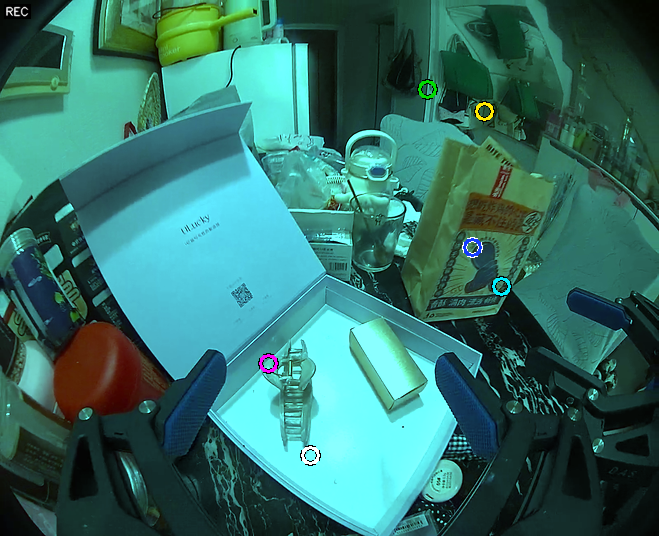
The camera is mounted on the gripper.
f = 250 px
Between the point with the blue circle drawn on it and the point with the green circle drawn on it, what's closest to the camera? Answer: The point with the blue circle drawn on it
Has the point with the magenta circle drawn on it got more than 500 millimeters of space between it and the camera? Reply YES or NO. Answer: NO
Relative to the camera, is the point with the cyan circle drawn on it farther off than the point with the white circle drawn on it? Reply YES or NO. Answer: YES
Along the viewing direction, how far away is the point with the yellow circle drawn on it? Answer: 1506 millimeters
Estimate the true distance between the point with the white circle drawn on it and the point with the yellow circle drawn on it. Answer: 2473 millimeters
